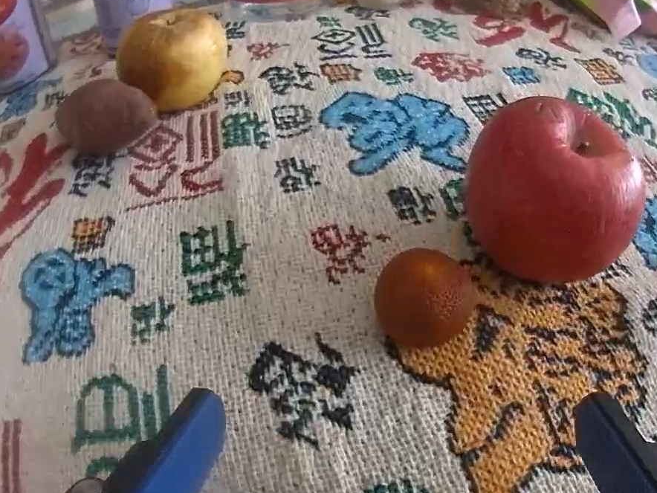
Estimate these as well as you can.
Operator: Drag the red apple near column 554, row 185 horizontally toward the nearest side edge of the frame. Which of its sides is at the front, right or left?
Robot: right
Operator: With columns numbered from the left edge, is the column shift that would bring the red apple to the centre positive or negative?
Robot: negative
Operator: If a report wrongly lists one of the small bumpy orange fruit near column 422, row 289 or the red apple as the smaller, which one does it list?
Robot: the red apple
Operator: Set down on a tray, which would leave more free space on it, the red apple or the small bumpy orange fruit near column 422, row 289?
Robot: the small bumpy orange fruit
